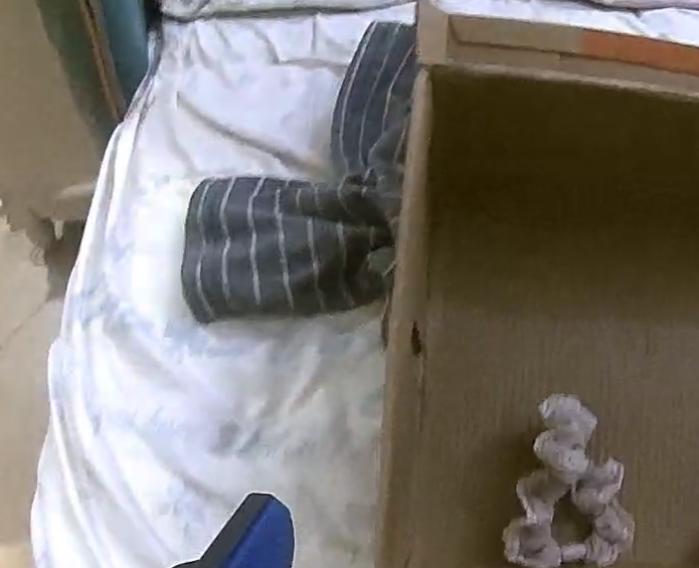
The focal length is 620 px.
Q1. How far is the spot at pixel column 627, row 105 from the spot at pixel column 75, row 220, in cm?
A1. Roughly 99.8 cm in a straight line.

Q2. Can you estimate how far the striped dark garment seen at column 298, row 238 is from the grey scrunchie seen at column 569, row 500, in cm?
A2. ~19.4 cm

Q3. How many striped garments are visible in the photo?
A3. There is one striped garment visible.

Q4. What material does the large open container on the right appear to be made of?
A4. It appears to be made of cardboard.

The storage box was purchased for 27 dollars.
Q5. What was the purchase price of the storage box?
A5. 27 dollars

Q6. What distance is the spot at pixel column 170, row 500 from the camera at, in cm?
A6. Around 28.0 cm.

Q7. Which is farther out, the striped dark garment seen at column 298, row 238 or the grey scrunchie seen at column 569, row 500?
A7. The striped dark garment is further.

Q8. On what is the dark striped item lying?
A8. It is lying on a pale, wrinkled sheet.

